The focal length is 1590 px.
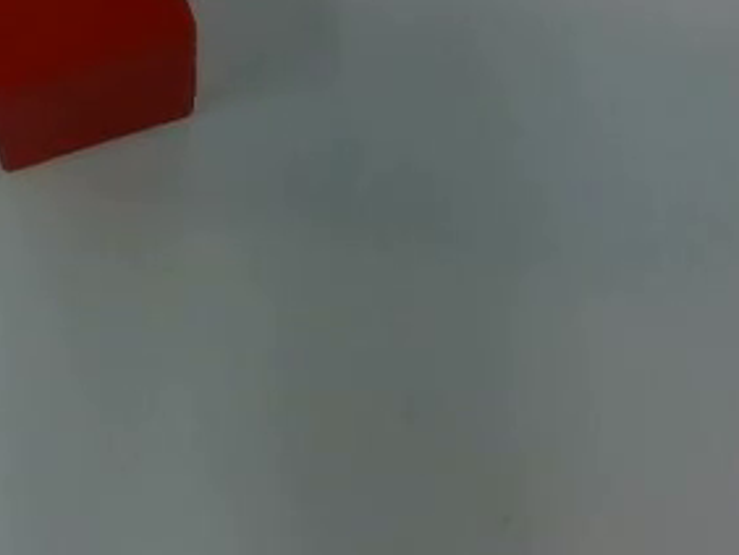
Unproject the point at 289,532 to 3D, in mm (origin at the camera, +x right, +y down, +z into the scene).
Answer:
(-18, 57, 356)

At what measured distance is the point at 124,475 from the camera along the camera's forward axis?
1.166ft

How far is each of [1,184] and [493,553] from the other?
0.143 meters

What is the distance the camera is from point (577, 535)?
36.3 centimetres

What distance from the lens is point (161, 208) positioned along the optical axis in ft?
1.237

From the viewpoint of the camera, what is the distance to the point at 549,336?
0.377 m

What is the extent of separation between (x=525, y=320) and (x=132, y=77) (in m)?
0.107

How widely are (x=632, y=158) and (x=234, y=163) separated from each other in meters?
0.095

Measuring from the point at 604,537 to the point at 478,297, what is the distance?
62 mm

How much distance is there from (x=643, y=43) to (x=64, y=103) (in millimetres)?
145

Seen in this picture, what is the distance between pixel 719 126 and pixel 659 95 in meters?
0.016

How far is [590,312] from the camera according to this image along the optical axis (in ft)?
1.248

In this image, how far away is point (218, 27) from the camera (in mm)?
394

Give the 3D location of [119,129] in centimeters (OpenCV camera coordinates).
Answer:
(-5.9, -3.5, 37.5)

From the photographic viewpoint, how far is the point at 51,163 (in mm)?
378

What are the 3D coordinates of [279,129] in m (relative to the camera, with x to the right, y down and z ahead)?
(-0.022, -0.036, 0.387)

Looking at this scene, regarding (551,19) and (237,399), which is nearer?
(237,399)

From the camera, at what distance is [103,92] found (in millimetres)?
350

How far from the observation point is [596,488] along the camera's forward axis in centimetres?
36.7

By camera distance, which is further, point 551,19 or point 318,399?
point 551,19
